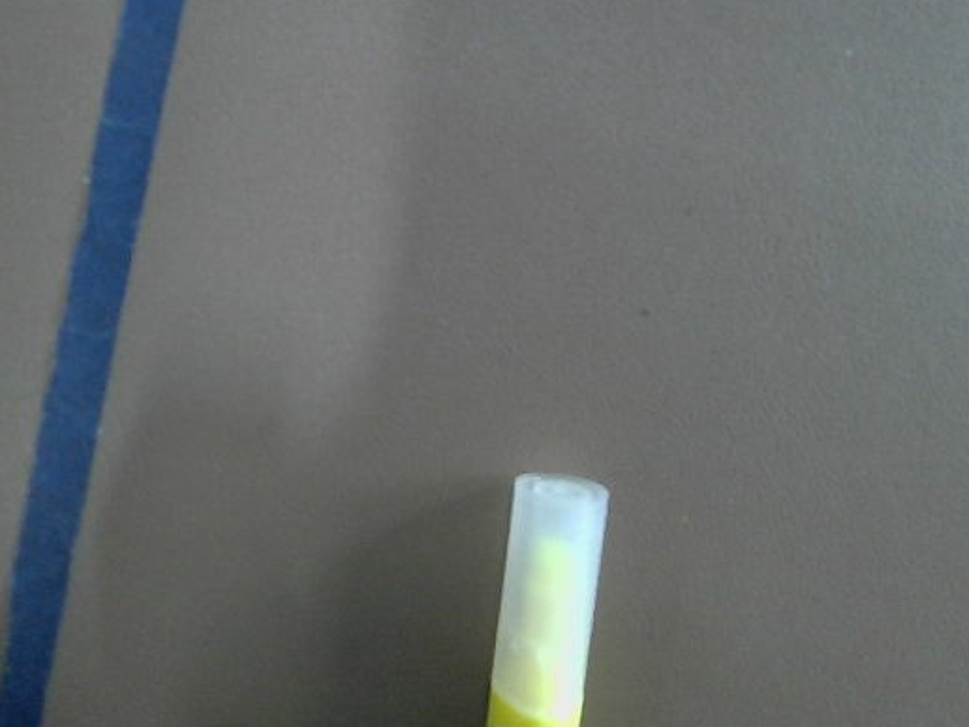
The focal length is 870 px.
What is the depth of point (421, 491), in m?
0.152
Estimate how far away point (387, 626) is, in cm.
15.4
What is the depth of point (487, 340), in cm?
15.1
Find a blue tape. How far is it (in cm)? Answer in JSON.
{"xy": [141, 64], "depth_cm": 14.8}
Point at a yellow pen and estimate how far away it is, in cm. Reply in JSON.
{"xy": [558, 511], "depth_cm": 14.4}
